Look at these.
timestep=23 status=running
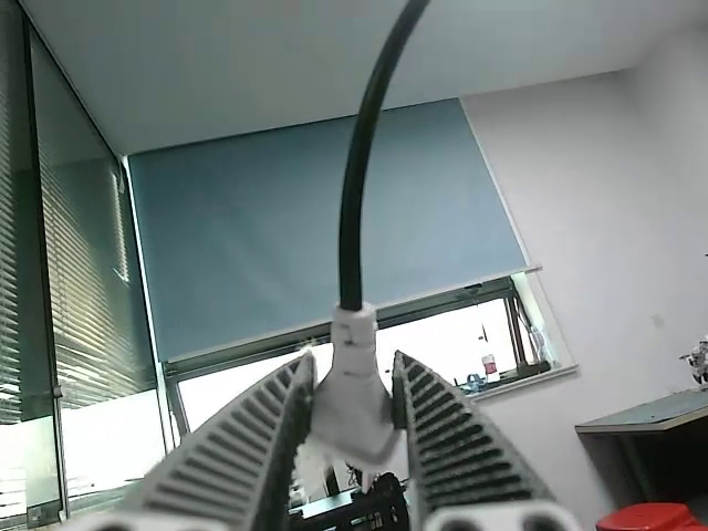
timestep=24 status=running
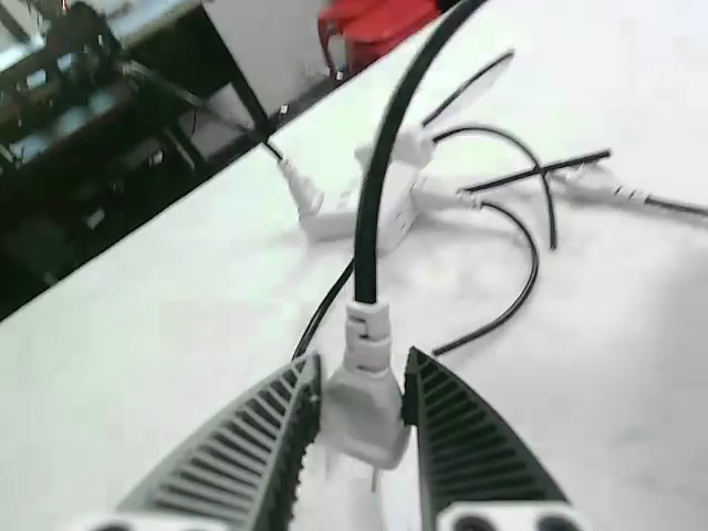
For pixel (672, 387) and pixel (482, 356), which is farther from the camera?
pixel (482, 356)
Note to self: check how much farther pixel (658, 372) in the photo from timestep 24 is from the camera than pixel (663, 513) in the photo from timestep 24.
3 cm
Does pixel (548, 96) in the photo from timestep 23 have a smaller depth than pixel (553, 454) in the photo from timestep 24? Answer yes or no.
no
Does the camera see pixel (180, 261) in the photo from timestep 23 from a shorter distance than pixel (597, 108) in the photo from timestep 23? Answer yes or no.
yes
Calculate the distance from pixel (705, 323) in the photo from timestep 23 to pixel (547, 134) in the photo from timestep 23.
97 cm
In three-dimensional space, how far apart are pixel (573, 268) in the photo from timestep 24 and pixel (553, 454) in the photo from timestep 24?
9 cm
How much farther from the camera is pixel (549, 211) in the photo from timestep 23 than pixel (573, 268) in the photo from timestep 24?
178 cm
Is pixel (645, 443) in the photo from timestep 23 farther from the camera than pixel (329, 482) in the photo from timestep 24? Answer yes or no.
yes
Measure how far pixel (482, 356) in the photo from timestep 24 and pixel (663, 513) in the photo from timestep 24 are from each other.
9 cm
